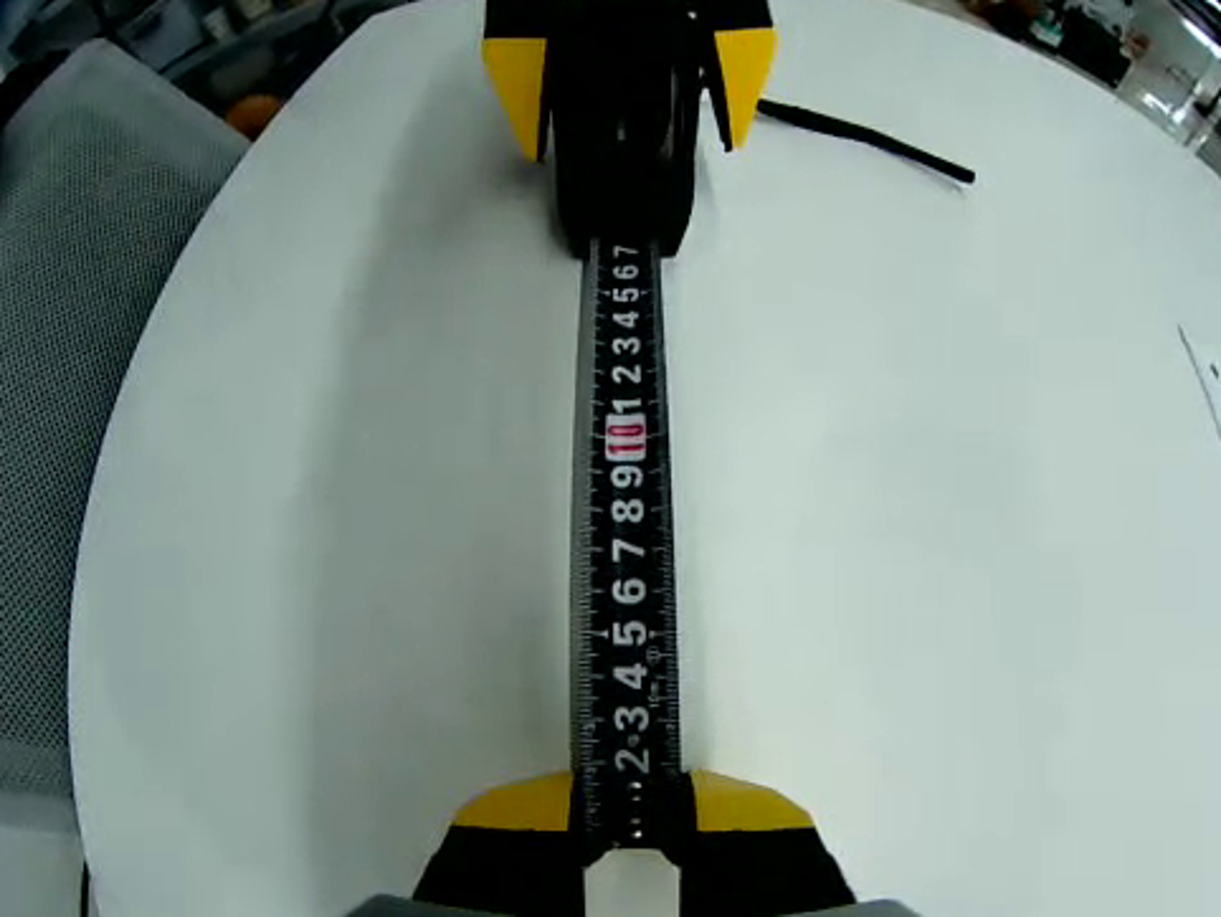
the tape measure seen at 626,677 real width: 2cm
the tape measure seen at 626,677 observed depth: 12cm
